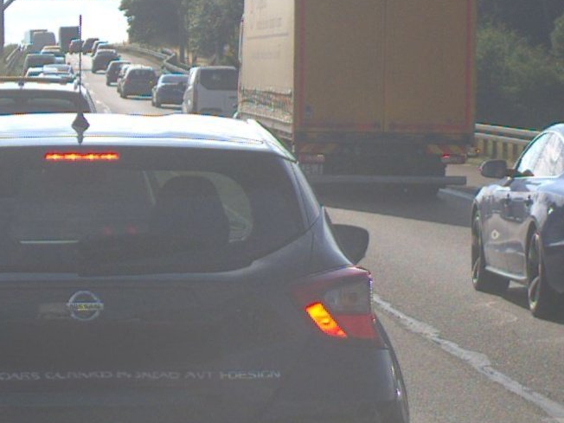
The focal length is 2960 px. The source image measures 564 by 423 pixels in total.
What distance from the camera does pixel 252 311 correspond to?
755 centimetres

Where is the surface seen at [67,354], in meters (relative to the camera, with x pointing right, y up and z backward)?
(-0.54, -0.35, -7.41)

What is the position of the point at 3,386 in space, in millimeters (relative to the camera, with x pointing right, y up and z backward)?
(-699, -435, -7435)

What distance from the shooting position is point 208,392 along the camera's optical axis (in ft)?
24.8

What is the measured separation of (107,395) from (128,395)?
0.20 ft

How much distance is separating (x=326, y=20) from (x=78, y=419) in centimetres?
3349

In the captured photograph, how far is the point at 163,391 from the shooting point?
747 cm

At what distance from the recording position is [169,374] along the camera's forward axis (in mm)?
7451

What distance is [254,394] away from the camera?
7.44 metres

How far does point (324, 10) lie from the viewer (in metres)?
40.7

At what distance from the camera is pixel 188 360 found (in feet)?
24.6

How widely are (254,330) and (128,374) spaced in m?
0.38

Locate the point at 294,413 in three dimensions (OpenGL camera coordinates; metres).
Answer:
(0.03, -0.51, -7.53)

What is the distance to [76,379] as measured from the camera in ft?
24.1

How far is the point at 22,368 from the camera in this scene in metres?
7.48
